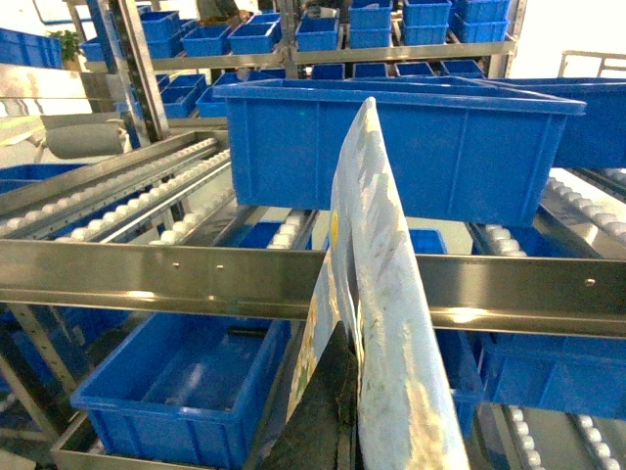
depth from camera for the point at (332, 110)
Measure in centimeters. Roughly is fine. Maybe 52 cm.
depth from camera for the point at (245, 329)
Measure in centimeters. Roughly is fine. Maybe 121 cm.
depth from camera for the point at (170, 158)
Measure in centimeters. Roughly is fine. Maybe 112 cm.
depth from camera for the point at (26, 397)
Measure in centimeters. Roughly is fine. Maybe 91 cm.
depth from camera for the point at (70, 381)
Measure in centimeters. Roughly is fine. Maybe 95 cm.
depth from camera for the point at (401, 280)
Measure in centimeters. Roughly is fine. Maybe 7 cm.
